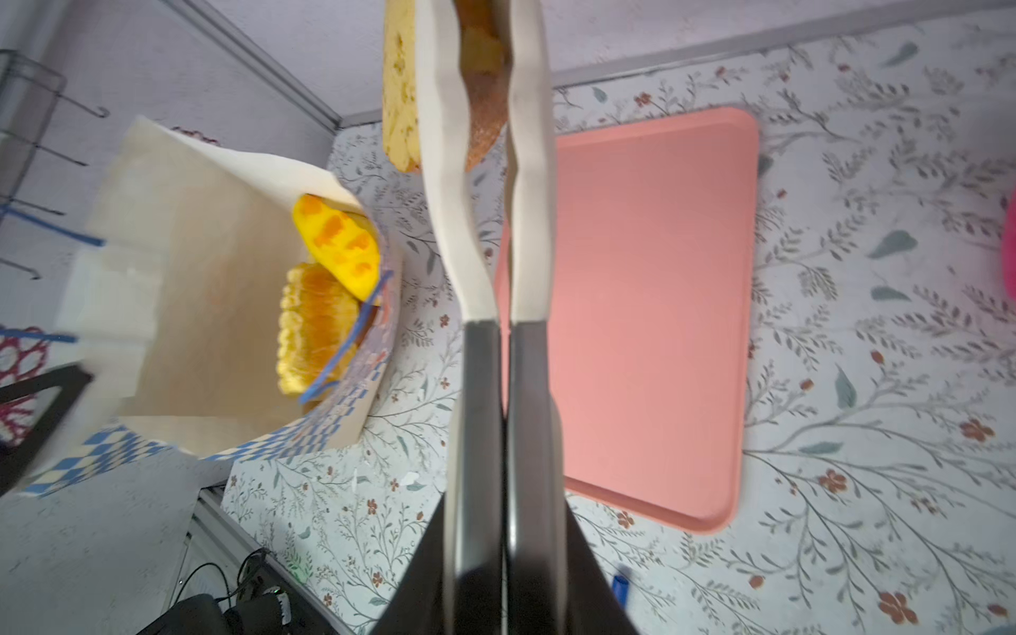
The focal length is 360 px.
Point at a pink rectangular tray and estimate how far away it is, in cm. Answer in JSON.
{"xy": [651, 307], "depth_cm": 35.8}
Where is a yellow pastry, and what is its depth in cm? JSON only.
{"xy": [319, 305], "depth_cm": 33.5}
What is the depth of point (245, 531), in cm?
58.3
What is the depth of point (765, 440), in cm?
29.6
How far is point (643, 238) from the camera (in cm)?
37.9
